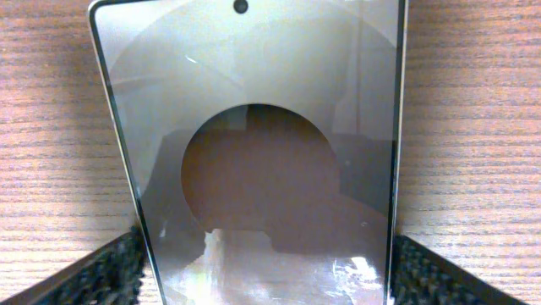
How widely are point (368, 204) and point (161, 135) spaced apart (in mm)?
62

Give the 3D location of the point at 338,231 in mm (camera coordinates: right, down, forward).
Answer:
(20, 24, 83)

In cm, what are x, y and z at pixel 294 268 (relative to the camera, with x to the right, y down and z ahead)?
(0.7, 3.7, 8.8)

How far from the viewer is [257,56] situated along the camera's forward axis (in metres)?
0.068

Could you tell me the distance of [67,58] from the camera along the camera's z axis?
80 millimetres

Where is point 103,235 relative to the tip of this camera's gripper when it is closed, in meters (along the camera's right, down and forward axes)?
(-0.059, -0.004, 0.002)

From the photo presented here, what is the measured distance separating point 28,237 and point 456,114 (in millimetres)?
150

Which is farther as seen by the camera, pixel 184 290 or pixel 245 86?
pixel 184 290

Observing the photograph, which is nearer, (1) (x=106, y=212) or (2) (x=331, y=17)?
(2) (x=331, y=17)

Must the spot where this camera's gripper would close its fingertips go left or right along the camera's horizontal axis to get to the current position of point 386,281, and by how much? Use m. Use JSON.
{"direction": "right", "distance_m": 0.038}

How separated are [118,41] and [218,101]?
2.8cm

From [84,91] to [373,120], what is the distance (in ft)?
0.277

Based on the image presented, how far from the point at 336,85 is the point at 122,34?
2.16 inches

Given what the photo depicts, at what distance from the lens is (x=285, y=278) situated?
89mm

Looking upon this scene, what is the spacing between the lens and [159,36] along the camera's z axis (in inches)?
2.66

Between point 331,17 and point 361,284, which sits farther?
point 361,284

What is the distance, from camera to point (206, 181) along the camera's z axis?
80 millimetres

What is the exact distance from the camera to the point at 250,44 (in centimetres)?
6.8

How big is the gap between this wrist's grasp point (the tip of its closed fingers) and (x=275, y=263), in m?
0.008

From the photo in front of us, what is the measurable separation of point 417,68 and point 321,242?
0.192 feet

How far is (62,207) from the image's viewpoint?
9.4 centimetres

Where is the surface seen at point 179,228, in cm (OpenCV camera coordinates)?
(-2.9, 2.3, 8.5)

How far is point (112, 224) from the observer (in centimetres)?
9.6

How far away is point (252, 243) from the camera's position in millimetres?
86
